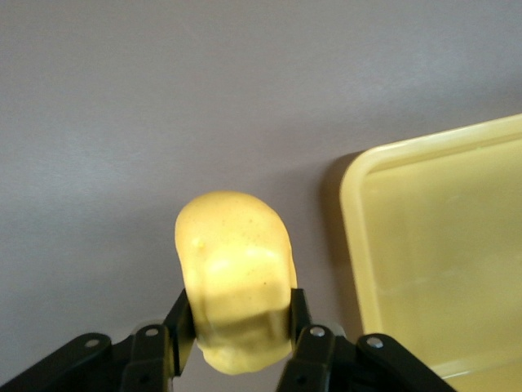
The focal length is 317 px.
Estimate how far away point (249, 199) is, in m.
0.152
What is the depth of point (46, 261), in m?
0.273
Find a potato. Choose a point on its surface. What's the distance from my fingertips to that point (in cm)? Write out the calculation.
Where the fingertips would meet: pixel (243, 319), depth: about 16.4 cm
Potato: pixel (234, 278), depth: about 13.4 cm
Forward = object depth - fingertip depth = 13.4 - 16.4 = -3.0 cm
Right of the fingertips: about -0.2 cm
Down from the fingertips: about -2.9 cm
Total distance = sqrt(forward^2 + right^2 + down^2) = sqrt((-3.0)^2 + (-0.2)^2 + (-2.9)^2) = 4.2 cm
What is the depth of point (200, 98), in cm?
25.8
